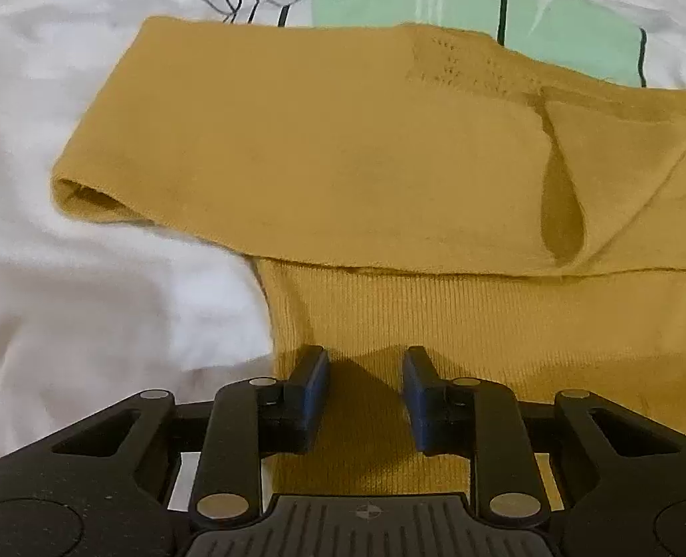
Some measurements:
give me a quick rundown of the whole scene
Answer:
A mustard-yellow ribbed garment lies partly folded on white fabric that has a green and black print near the top edge. A black two-finger gripper comes in from the bottom, with its fingers open over the lower part of the garment.
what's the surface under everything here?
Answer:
It's a mostly white fabric, likely a bedsheet, with some green and black printed pattern at the top.
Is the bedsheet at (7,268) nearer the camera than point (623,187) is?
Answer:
Yes.
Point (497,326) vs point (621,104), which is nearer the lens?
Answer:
Point (497,326).
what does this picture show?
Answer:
An open black gripper over a partly folded mustard-yellow knit garment on white printed fabric.
